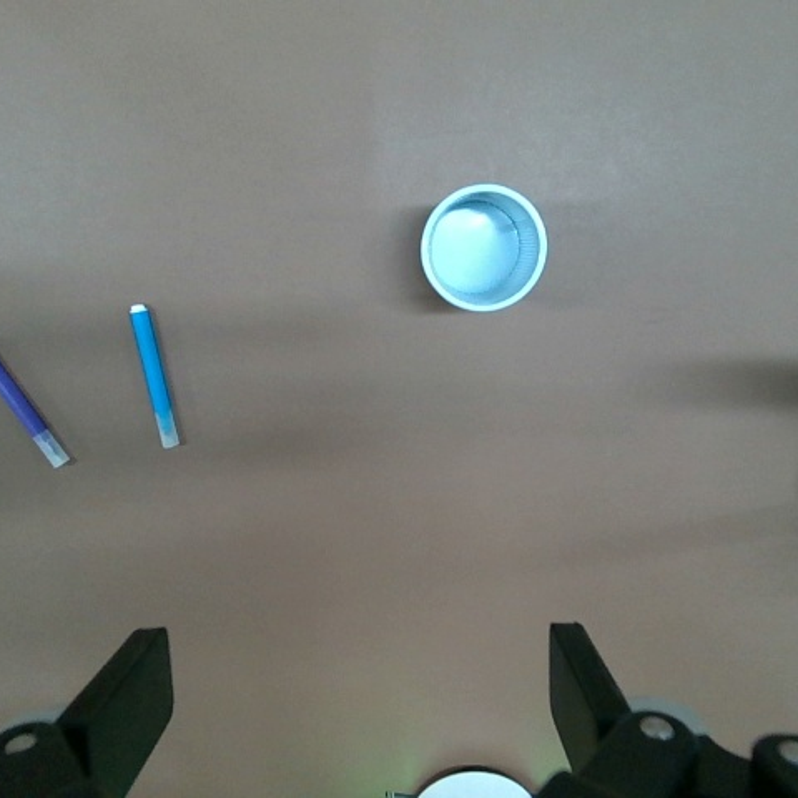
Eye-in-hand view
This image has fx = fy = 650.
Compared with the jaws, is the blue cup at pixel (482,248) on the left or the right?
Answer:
right
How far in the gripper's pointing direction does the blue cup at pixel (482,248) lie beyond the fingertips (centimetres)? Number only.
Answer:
40.6
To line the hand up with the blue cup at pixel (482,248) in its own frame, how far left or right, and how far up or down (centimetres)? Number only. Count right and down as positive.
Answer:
[8.3, -14.5]
